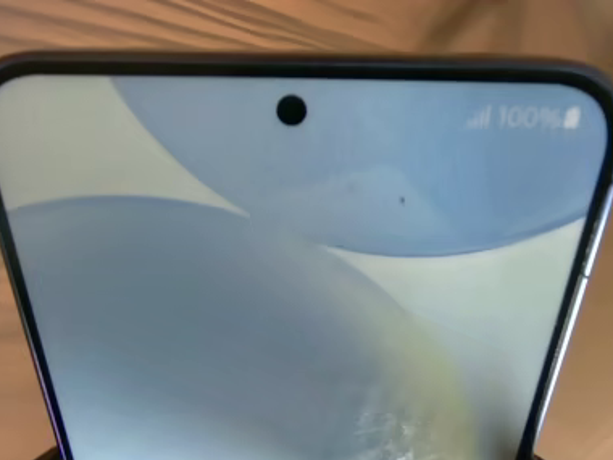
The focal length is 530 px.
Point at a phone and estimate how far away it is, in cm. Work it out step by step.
Location: (299, 226)
Edges: (23, 315), (573, 319)
Apparent span = sqrt((573 - 23)^2 + (319 - 315)^2) = 550 px
Physical span: about 7.5 cm
Depth = focal length * physical span / apparent span = 530 * 7.5 / 550 = 7.2 cm
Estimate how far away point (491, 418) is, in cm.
7.9
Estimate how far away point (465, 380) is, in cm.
7.6
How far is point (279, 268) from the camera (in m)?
0.069
